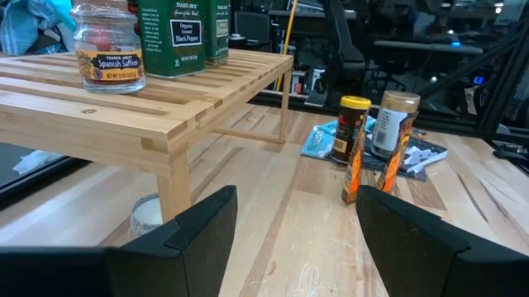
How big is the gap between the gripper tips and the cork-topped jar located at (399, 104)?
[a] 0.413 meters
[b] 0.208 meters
[a] 0.413 meters
